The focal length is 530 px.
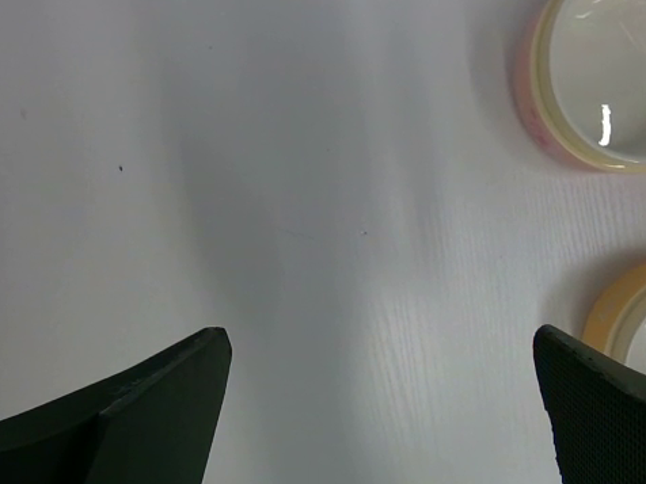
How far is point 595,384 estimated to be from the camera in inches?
3.92

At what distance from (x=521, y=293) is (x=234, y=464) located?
8.60 inches

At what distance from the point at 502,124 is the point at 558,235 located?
0.255ft

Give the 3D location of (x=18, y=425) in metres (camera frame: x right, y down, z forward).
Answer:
(-0.047, 0.029, 0.085)

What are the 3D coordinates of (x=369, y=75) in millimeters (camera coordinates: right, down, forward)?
(29, -99, 320)

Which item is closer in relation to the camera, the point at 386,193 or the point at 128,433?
the point at 128,433

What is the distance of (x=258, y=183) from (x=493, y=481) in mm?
249

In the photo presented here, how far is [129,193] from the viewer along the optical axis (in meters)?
0.34

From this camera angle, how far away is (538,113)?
28.3 cm

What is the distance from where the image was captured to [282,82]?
323 millimetres

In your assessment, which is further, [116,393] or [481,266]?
[481,266]

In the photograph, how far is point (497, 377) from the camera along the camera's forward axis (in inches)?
13.07

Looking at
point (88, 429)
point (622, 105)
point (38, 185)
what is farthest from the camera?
point (38, 185)

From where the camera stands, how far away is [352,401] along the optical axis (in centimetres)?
33.9

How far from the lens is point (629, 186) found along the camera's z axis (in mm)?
316

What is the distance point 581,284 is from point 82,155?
0.32 meters

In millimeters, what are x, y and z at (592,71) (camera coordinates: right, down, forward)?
(159, -101, 302)

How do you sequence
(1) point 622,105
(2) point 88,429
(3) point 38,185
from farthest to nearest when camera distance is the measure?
1. (3) point 38,185
2. (1) point 622,105
3. (2) point 88,429

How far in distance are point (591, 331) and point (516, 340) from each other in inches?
1.80

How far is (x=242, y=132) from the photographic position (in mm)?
327

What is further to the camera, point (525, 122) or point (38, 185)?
point (38, 185)

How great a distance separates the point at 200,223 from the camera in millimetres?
334

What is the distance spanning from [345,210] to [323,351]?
91mm
